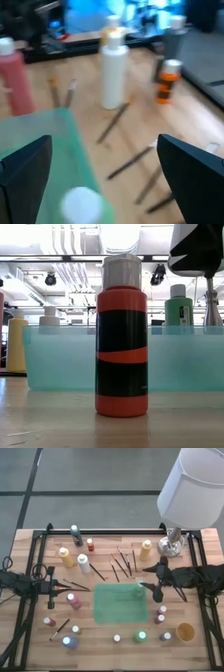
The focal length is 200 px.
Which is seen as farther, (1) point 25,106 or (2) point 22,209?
(1) point 25,106

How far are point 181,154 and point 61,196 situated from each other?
265mm

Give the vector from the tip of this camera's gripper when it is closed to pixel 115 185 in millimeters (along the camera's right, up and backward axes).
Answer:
(7, -100, -216)

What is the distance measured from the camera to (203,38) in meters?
3.001

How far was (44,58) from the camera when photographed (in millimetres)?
607

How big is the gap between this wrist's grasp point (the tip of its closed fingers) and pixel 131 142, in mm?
290

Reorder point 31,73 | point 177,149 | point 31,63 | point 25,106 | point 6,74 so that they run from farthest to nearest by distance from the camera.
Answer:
point 31,63 > point 31,73 > point 25,106 > point 6,74 > point 177,149

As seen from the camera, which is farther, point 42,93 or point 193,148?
point 42,93

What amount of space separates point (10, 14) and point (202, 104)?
459 millimetres

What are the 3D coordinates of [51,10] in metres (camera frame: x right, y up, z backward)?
(-0.124, 0.207, -0.399)

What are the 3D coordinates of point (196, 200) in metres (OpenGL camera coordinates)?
(0.032, -0.033, -0.080)

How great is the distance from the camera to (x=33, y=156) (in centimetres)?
7.4

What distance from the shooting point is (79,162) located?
1.147ft

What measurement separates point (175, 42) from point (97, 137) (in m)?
0.277

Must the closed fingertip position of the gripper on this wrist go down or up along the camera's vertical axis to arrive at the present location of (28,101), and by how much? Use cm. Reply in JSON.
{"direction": "up", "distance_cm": 4.1}

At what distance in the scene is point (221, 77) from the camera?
2.222m

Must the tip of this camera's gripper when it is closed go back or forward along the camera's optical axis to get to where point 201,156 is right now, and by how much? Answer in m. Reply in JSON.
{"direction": "back", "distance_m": 0.026}

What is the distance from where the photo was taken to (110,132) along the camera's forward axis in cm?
40.9

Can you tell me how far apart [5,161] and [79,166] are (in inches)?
11.26

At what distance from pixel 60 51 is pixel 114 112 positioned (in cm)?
29.7

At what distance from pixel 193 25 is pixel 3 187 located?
12.417 ft

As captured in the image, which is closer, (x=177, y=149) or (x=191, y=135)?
(x=177, y=149)

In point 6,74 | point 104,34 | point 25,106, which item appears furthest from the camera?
point 104,34

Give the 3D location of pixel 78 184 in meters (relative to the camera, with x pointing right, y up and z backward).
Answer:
(-0.054, -0.116, -0.320)

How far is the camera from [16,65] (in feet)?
1.145

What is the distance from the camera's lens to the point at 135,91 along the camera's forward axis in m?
0.518

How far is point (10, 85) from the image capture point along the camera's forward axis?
0.366 m
